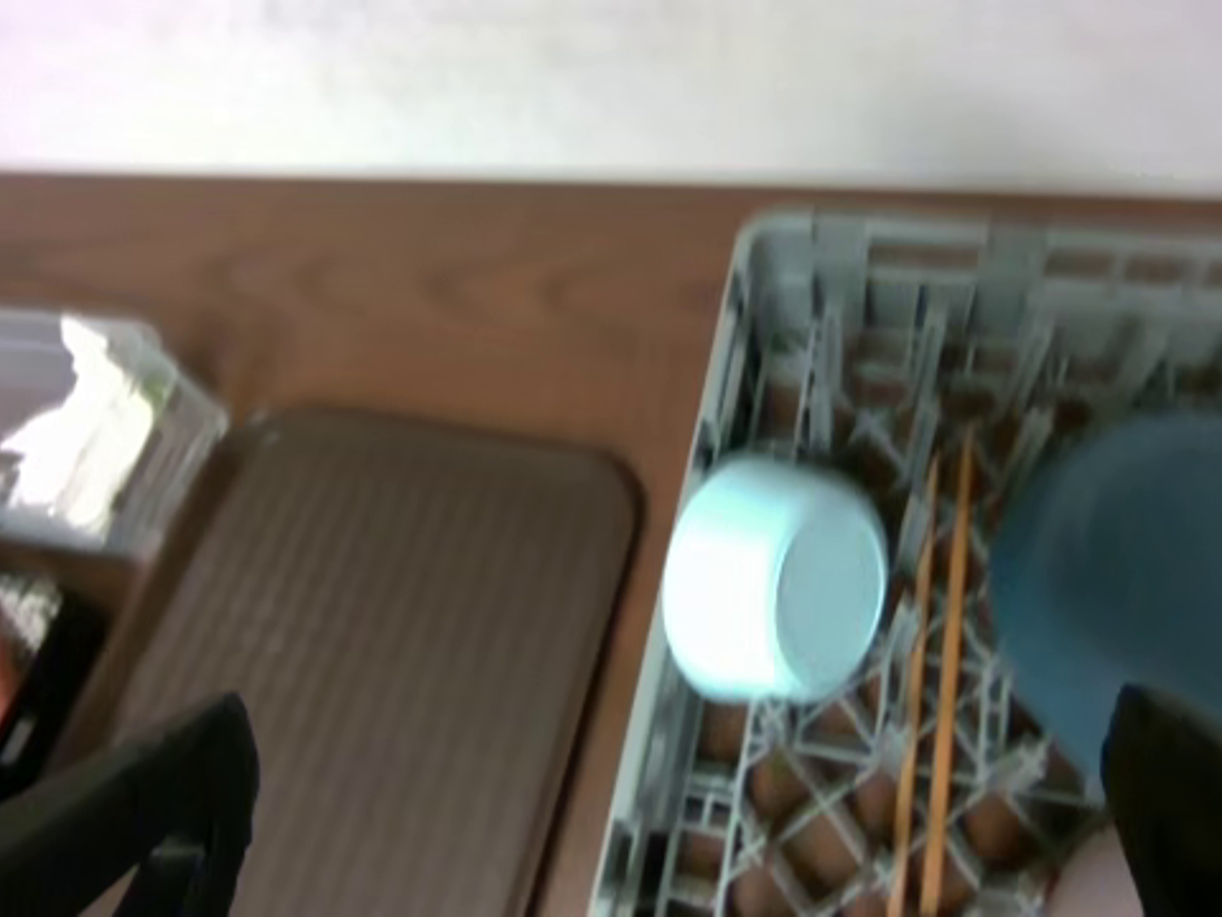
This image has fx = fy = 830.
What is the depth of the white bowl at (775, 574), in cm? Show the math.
Actual size ≈ 10.9 cm
Edge pixels: (773, 457), (773, 699)
Size in pixels = 699 − 457 = 242 px
Depth = focal length × actual size ÷ size in pixels = 830 × 10.9 ÷ 242 = 37.4 cm
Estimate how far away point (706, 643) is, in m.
0.358
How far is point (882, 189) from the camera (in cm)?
59.6
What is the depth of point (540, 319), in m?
0.588
